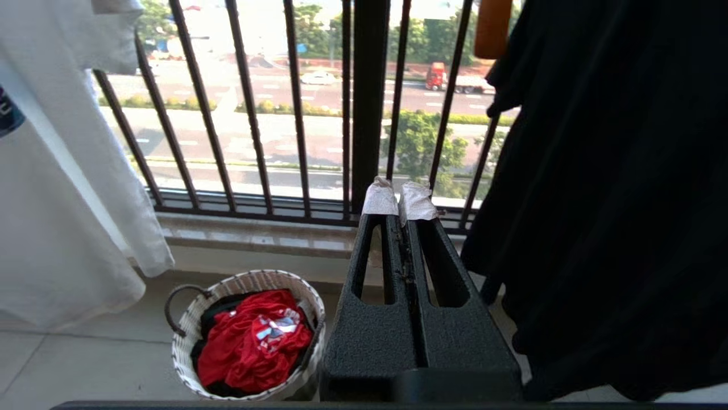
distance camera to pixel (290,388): 0.811 meters
